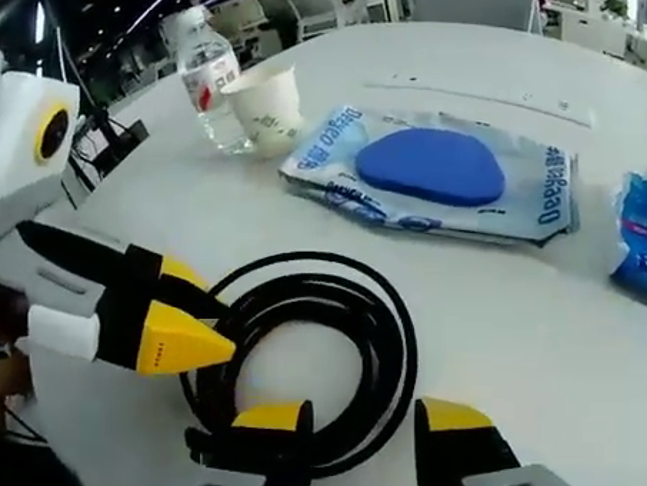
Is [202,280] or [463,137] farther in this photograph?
[463,137]

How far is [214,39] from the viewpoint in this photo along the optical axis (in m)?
0.249

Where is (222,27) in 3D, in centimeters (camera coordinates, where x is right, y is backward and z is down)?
(-174.5, -384.8, -352.0)

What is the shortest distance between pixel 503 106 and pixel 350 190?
0.223m

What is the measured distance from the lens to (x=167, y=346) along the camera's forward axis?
105 mm

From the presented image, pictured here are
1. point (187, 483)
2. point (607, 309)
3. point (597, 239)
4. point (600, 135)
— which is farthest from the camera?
point (600, 135)

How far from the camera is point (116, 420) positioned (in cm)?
15.1

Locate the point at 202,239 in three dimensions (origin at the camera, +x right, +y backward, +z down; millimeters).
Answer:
(-104, -246, -4)

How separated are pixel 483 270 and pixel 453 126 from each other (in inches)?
5.49

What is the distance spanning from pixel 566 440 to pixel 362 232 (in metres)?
0.173

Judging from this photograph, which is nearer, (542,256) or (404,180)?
(542,256)

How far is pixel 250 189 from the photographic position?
0.272 metres

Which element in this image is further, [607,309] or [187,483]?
[607,309]

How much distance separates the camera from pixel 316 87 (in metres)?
0.421

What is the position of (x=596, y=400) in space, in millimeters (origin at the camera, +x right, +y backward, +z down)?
(130, -86, 74)

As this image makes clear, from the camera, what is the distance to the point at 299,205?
0.236 m

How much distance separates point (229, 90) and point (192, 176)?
11.8 centimetres

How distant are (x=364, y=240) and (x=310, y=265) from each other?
38mm

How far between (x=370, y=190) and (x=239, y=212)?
11.3cm

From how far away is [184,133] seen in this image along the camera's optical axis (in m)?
0.470

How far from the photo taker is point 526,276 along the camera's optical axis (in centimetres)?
14.4

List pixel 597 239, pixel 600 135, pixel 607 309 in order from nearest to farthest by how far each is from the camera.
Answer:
pixel 607 309, pixel 597 239, pixel 600 135

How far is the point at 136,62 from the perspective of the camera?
12.915 ft
